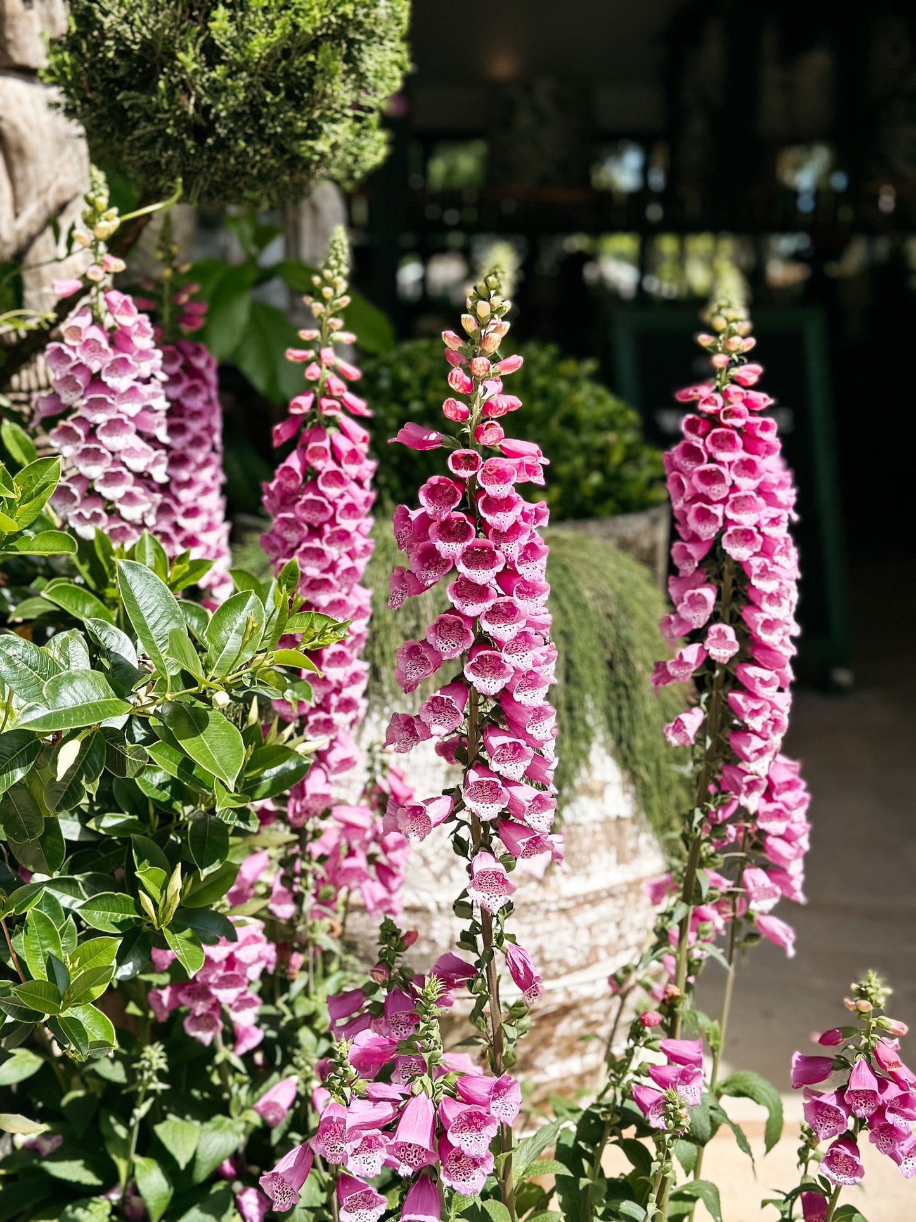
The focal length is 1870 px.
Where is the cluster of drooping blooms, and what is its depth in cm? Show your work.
Location: (735, 640)
Edge pixels: (726, 303), (760, 934)
Apparent span = √((760 − 726)² + (934 − 303)²) = 632 px
Actual span ≈ 58.1 cm
Depth = focal length × actual span ÷ apparent span = 1870 × 58.1 ÷ 632 = 171.9 cm
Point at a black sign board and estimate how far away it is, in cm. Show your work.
Location: (801, 434)
Edge pixels: (688, 309), (849, 680)
Apparent span = √((849 − 688)² + (680 − 309)²) = 404 px
Actual span ≈ 87.9 cm
Depth = focal length × actual span ÷ apparent span = 1870 × 87.9 ÷ 404 = 406.9 cm
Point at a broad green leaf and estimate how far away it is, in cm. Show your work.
Location: (149, 609)
Edge pixels: (131, 560), (165, 673)
Apparent span = √((165 − 131)² + (673 − 560)²) = 118 px
Actual span ≈ 10.0 cm
Depth = focal length × actual span ÷ apparent span = 1870 × 10.0 ÷ 118 = 158.5 cm
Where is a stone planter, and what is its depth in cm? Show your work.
Location: (545, 914)
Edge pixels: (428, 746), (574, 1090)
Apparent span = √((574 − 428)² + (1090 − 746)²) = 374 px
Actual span ≈ 43.0 cm
Depth = focal length × actual span ÷ apparent span = 1870 × 43.0 ÷ 374 = 215.0 cm
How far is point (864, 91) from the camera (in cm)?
471.8
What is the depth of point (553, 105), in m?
4.820
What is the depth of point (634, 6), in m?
4.906
